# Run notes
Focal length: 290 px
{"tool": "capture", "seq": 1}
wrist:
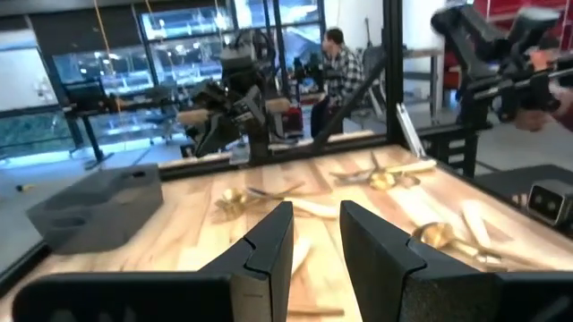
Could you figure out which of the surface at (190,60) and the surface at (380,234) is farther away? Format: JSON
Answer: {"result": "surface at (190,60)"}
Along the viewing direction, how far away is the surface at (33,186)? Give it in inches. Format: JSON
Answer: {"result_in": 129.7}
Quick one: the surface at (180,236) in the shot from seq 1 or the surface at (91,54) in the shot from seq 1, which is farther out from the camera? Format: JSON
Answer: {"result": "surface at (91,54) in the shot from seq 1"}
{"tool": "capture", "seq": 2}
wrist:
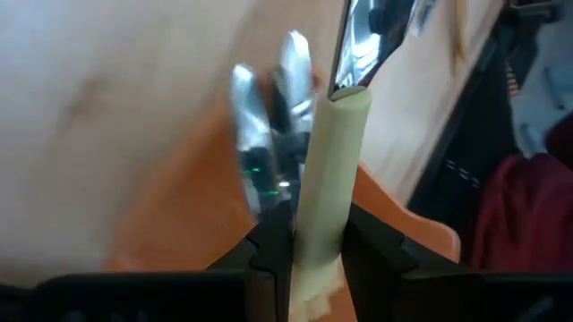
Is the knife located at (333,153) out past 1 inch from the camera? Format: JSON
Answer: {"result": true}
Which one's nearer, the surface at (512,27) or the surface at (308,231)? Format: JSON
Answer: {"result": "surface at (308,231)"}
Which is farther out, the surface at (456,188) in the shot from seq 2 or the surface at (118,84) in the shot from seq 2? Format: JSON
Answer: {"result": "surface at (456,188) in the shot from seq 2"}
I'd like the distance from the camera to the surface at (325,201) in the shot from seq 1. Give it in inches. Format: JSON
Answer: {"result_in": 20.6}
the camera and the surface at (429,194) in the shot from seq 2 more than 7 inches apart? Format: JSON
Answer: {"result": true}
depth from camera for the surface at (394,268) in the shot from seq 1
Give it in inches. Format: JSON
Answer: {"result_in": 2.5}
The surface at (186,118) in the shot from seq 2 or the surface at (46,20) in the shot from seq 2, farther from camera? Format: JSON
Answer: {"result": "surface at (186,118) in the shot from seq 2"}
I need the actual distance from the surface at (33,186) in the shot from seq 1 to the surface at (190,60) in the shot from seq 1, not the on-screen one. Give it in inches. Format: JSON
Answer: {"result_in": 92.2}
